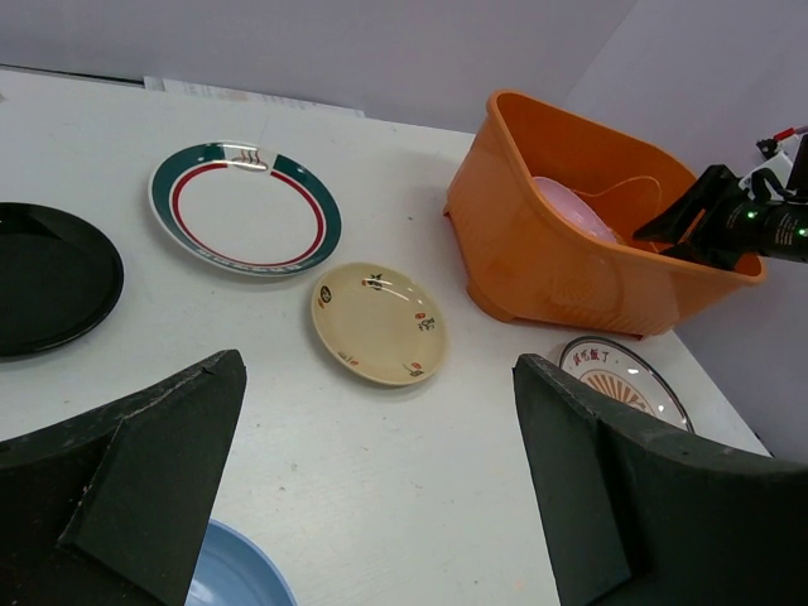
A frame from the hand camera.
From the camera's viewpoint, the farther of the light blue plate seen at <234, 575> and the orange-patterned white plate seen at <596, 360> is the orange-patterned white plate.
